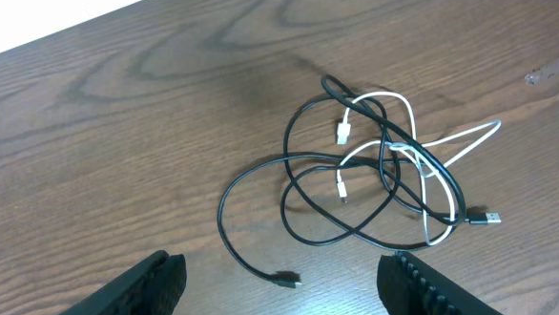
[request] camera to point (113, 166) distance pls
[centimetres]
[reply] 38.5 cm
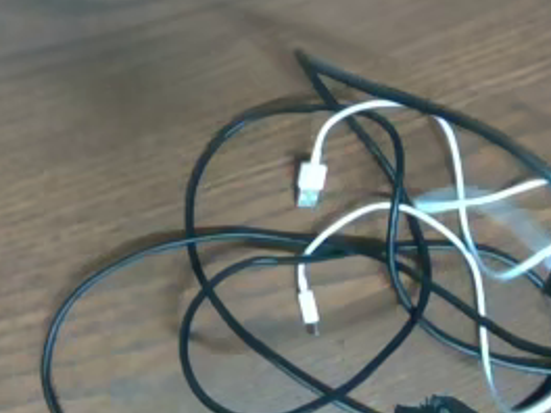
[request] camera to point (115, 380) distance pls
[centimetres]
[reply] 36.2 cm
